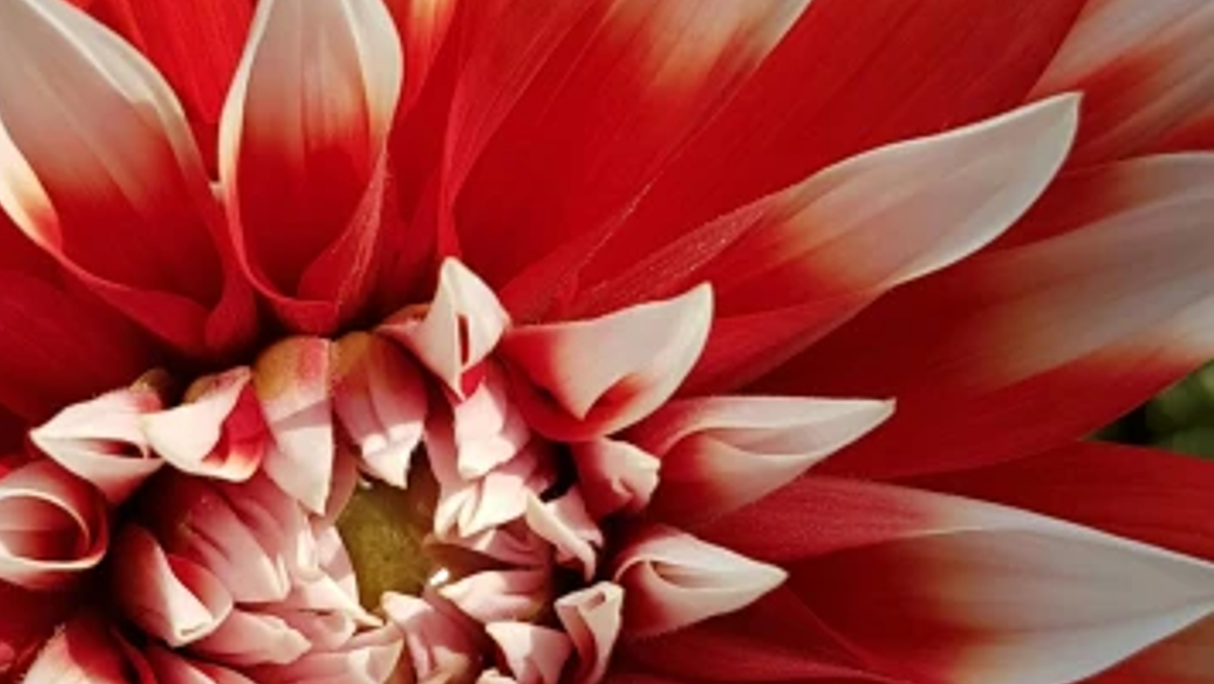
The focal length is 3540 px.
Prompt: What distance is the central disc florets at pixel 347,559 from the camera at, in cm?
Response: 26.0

